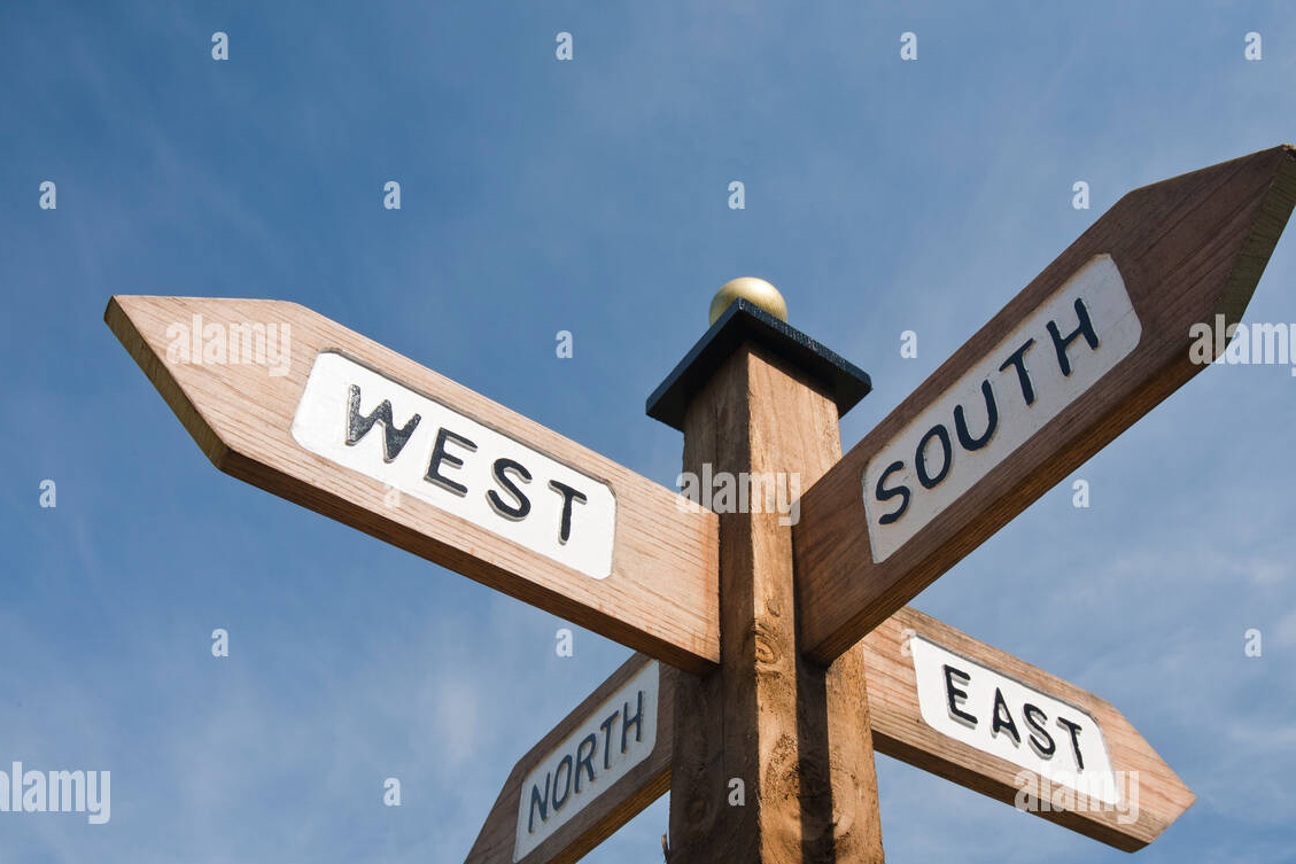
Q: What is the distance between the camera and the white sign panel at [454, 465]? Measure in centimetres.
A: 98 cm
